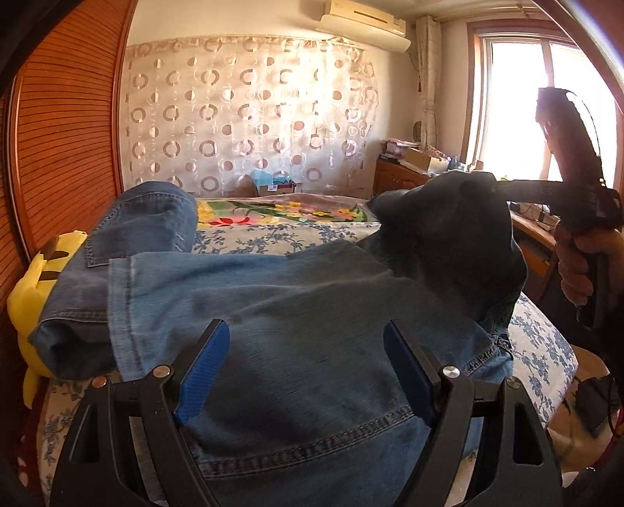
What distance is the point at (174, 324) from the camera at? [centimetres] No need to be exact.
14 centimetres
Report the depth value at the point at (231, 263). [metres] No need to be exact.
0.19 metres
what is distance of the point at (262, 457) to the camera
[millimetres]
90 millimetres
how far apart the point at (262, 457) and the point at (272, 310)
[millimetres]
102 millimetres
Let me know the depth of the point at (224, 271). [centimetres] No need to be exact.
19 centimetres
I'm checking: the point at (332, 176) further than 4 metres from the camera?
nope
